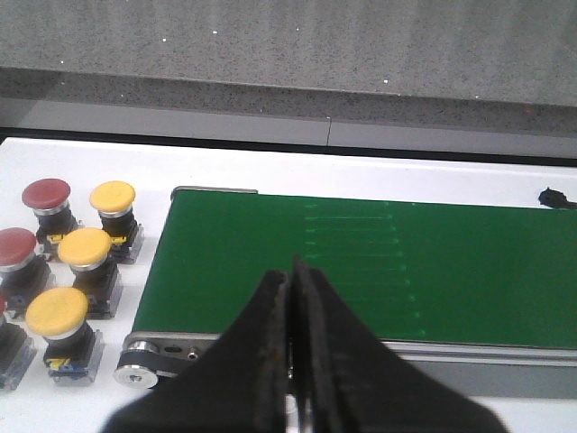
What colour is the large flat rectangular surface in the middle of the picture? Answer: The large flat surface is dark green.
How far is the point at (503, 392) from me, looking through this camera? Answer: About 356 millimetres
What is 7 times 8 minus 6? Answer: 50
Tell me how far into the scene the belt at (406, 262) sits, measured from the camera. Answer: About 366 millimetres
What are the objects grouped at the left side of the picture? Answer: They are small dark cylinders with yellow or red tops.
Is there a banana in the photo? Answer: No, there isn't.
